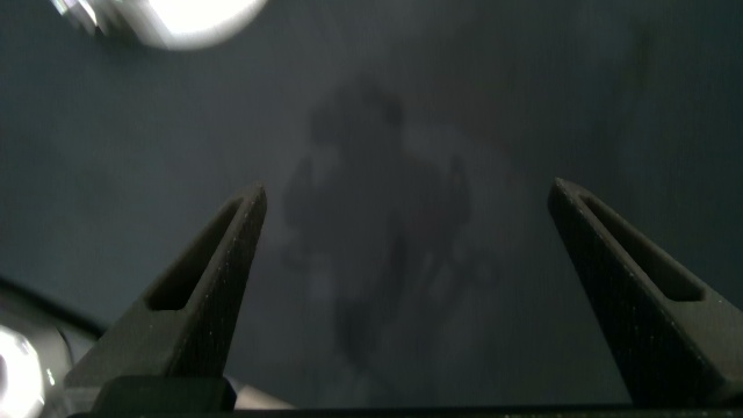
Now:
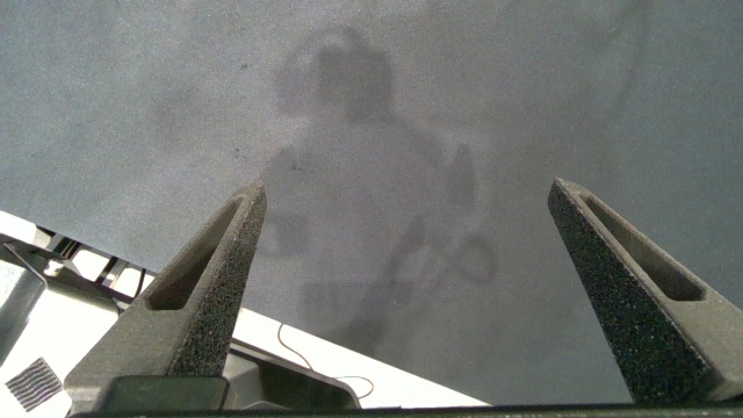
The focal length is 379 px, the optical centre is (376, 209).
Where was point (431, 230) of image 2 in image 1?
[442, 364]
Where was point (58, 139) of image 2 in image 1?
hidden
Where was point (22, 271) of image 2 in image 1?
hidden
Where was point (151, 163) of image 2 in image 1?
hidden
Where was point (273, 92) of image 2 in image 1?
[332, 265]
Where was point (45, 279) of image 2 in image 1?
hidden
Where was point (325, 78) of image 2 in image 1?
[371, 258]
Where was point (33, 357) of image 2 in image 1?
out of view
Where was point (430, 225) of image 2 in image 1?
[441, 360]
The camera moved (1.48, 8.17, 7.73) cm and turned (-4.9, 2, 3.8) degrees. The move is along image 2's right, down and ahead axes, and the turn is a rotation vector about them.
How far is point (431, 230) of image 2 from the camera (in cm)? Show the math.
In image 1: (442, 364)
Lens distortion: small
With the camera's turn undone = (442, 364) rotated by (4.9, -2, -3.8) degrees = (435, 323)
Disparity in y = 323 - 230 = 93 px
Pixels from centre = 323 - 209 = 114 px
Depth = (focal length * move down - pixels from centre * move ahead) / disparity = (379 * 8.17 - 114 * 7.73) / 93 = (3096.43 - 881.22) / 93 = 2215.21 / 93 = 23.8 cm
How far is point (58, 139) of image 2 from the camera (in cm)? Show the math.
In image 1: hidden, so can't triangulate
Depth by eye: about 20.1 cm
